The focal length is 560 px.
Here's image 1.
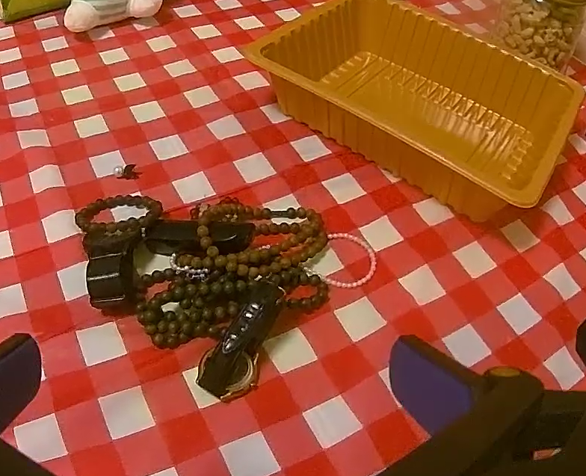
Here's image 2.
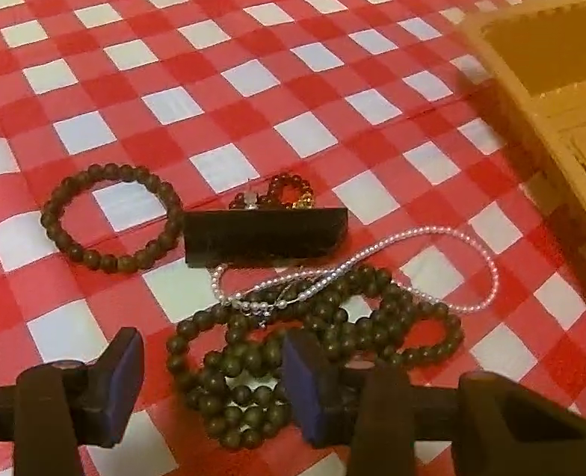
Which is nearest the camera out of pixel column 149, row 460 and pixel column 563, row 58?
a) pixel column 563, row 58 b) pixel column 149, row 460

b

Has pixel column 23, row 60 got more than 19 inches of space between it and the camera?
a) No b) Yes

a

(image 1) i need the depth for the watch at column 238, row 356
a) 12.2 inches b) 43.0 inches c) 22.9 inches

a

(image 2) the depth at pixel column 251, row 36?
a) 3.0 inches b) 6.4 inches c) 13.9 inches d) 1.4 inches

c

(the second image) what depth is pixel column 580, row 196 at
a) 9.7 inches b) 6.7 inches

a

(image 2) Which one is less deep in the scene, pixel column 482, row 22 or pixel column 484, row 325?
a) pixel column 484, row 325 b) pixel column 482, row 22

a

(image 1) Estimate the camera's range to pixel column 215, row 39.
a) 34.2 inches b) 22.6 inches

b

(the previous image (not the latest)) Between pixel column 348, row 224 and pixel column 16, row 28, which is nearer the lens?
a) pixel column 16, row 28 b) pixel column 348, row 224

b

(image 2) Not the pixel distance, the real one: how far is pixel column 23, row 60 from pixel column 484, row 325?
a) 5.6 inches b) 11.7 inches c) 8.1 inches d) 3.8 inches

b

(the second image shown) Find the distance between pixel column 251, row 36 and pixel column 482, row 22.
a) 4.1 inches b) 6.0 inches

b

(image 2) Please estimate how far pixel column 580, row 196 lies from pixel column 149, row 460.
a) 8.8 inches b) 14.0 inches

a

